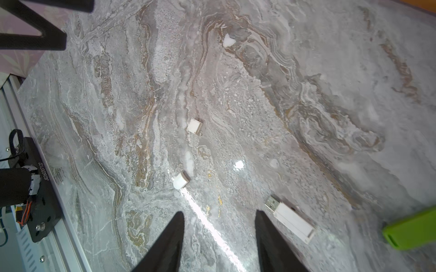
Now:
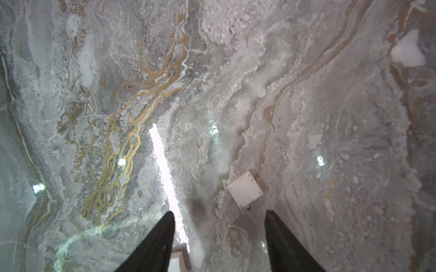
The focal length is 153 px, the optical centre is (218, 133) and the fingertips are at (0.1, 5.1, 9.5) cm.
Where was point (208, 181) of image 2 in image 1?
[181, 134]
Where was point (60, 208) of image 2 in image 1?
[126, 189]
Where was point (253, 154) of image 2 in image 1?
[193, 112]
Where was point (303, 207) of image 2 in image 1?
[222, 119]
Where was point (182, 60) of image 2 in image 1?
[153, 96]
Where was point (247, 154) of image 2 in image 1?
[191, 113]
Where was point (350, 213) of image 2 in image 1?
[241, 109]
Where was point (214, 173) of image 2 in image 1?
[182, 129]
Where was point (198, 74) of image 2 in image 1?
[161, 97]
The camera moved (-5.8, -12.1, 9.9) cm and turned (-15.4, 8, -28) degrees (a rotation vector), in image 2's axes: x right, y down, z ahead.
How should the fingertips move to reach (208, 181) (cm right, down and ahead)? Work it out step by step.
Match in image 1: (181, 134)
Lens distortion: small
With the camera's turn undone = (181, 134) rotated by (15.4, -8, 28) degrees = (170, 68)
Shift in y = 68 - 181 = -113 px
Pixels from centre = 68 - 133 = -65 px
Depth = (focal length * move down - pixels from centre * move ahead) / shift = (153 * (-12.1) - (-65) * 9.9) / (-113) = (-1851.3 - (-643.5)) / (-113) = -1207.8 / (-113) = 10.7 cm
Right of the camera: about -0.7 cm
Down from the camera: about 3.1 cm
From the fingertips = (right, down, depth) - fingertips = (-0.7, 3.1, 10.7) - (0.1, 5.1, 9.5) = (-0.8, -2.0, 1.2) cm
Between the fingers? no
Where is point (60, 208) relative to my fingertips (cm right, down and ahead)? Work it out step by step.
Match in image 1: (126, 189)
Lens distortion: small
With the camera's turn undone = (126, 189) rotated by (15.4, -8, 28) degrees = (90, 92)
Shift in y = 92 - 208 = -116 px
Pixels from centre = 92 - 133 = -41 px
Depth = (focal length * move down - pixels from centre * move ahead) / shift = (153 * (-12.1) - (-41) * 9.9) / (-116) = (-1851.3 - (-405.9)) / (-116) = -1445.4 / (-116) = 12.5 cm
Right of the camera: about -12.9 cm
Down from the camera: about 5.7 cm
From the fingertips = (right, down, depth) - fingertips = (-12.9, 5.7, 12.5) - (0.1, 5.1, 9.5) = (-13.0, 0.6, 3.0) cm
Between the fingers? no
